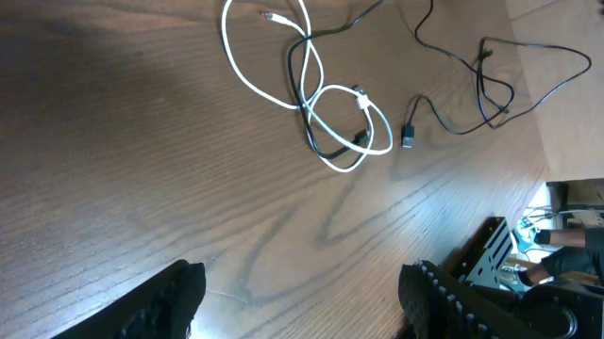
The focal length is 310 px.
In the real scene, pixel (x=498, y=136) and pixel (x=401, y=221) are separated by 0.36 m, point to point.
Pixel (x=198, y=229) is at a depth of 0.24 m.
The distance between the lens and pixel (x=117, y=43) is 0.22 m.
